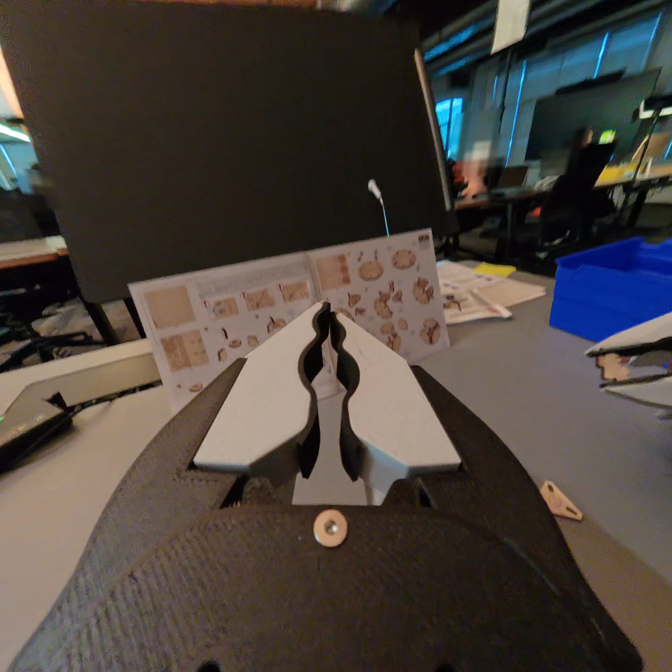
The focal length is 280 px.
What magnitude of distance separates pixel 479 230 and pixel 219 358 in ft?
10.952

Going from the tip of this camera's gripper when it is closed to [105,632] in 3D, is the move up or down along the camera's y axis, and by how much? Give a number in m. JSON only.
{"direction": "down", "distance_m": 0.056}

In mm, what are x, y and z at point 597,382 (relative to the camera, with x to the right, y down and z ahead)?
(298, 53, 321)

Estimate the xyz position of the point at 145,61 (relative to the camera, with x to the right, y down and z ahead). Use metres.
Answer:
(-0.189, -0.272, 0.279)

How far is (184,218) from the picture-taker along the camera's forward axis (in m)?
0.292

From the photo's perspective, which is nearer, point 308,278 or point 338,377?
point 338,377

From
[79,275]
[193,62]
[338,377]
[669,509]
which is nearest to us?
[338,377]

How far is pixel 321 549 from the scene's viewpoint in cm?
4.8

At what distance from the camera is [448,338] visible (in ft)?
1.419

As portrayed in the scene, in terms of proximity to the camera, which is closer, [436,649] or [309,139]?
[436,649]

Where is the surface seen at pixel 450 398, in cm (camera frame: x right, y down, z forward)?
(3.3, 1.8, 8.2)

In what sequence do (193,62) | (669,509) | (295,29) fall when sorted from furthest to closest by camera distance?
(295,29), (193,62), (669,509)

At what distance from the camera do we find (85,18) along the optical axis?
10.39 inches

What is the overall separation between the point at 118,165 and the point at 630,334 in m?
0.432

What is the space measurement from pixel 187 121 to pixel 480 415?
0.431m

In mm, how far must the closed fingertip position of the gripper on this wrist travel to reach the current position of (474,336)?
348

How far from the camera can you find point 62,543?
21.5 cm

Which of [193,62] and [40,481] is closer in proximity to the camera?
[40,481]

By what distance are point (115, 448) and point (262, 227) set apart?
0.282m

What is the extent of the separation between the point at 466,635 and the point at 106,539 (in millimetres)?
62

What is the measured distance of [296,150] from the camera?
33.1 cm

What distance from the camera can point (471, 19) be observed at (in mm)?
4286

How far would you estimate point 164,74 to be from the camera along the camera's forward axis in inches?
11.21

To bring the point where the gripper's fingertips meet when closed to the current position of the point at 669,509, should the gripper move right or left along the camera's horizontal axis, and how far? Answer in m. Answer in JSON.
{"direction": "right", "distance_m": 0.239}

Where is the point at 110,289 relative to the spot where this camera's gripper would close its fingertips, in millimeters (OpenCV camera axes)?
(-215, -29, 116)

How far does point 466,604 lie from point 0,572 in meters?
0.332

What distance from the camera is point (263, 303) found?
12.07 inches
